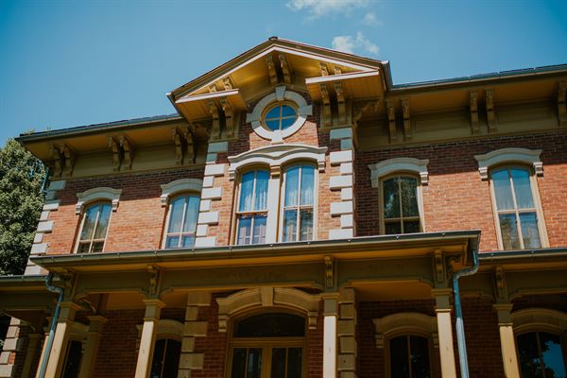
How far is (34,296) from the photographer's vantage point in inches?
421

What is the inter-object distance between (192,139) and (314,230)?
447 centimetres

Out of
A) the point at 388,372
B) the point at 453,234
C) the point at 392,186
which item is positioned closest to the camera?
the point at 453,234

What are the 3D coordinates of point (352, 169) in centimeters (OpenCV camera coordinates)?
(145, -41, 1052)

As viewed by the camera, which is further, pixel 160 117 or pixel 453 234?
pixel 160 117

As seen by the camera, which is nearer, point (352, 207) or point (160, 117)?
point (352, 207)

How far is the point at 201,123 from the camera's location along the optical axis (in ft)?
40.4

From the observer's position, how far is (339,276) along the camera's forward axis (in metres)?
8.22

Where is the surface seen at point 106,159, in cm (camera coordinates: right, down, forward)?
(-483, -81, 1371)

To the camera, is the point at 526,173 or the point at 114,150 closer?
the point at 526,173

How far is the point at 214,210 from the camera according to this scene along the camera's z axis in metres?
10.8

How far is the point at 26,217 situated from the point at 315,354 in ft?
54.3

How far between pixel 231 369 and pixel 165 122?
629 cm

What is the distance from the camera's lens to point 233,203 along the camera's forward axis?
10.9m

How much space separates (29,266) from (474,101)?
37.5ft

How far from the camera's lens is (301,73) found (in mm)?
11984

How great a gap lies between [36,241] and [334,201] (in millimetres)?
7992

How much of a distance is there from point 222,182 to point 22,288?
474 centimetres

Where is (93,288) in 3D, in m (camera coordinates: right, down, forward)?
(-3.53, 1.85, 9.31)

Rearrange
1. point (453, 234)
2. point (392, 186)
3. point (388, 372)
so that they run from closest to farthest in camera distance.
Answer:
point (453, 234) < point (388, 372) < point (392, 186)

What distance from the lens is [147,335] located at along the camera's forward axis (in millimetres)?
8547

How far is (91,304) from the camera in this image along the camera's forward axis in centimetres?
1074

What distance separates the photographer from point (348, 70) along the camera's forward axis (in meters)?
11.1
